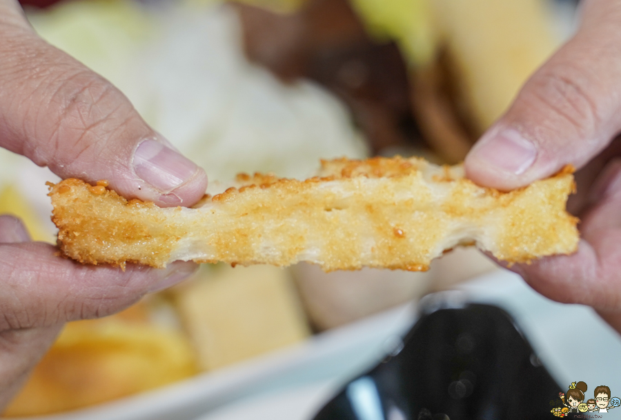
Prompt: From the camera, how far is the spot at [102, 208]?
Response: 115 millimetres

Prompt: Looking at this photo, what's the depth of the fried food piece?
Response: 120 millimetres

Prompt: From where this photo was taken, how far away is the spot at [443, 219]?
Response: 120 millimetres

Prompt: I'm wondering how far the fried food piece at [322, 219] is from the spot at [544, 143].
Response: 49 millimetres

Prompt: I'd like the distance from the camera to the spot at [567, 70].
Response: 129 millimetres

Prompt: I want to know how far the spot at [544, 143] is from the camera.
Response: 125 millimetres

